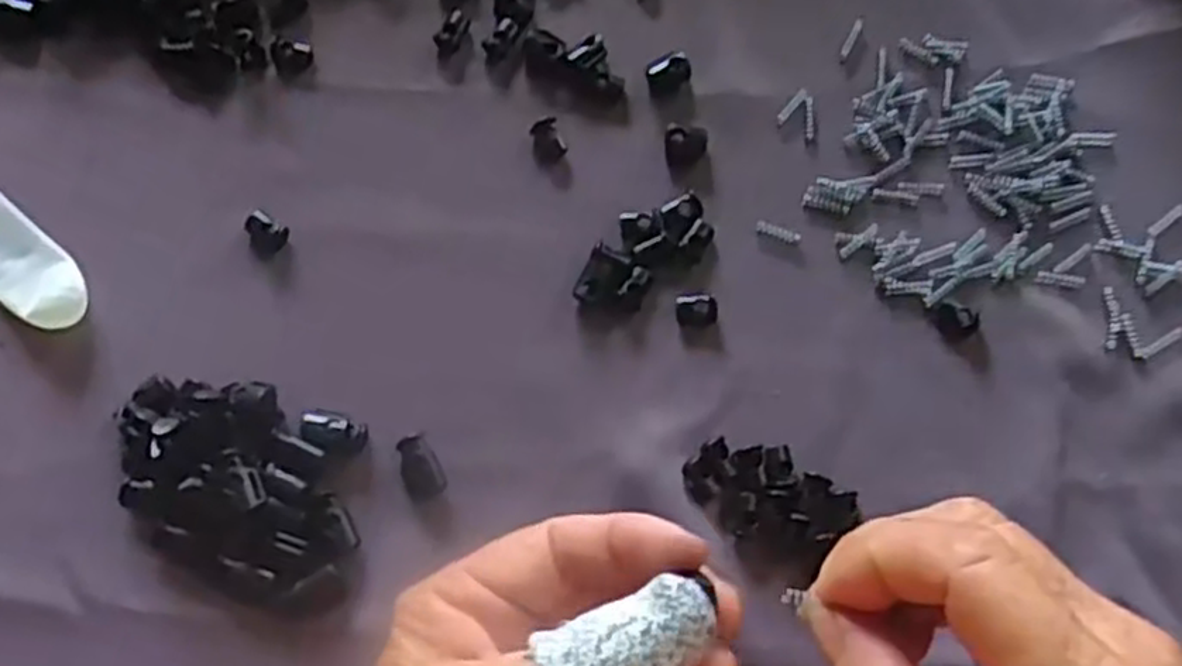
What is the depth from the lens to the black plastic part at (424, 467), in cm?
31.6
